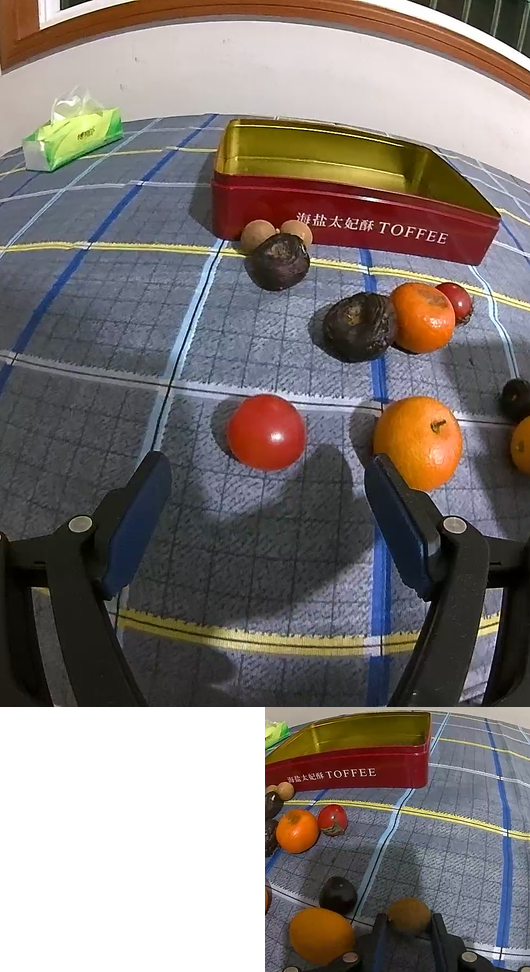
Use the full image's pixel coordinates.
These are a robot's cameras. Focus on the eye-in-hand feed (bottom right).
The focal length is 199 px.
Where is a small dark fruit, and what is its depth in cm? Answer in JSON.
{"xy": [337, 895], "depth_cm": 12.2}
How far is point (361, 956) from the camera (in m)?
0.079
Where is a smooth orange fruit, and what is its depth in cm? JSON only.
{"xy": [320, 935], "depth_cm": 9.8}
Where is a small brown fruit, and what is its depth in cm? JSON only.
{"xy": [408, 915], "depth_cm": 11.1}
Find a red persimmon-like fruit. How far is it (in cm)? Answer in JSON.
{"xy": [332, 819], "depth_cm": 15.7}
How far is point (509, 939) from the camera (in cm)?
12.0
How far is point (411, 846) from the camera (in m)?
0.164
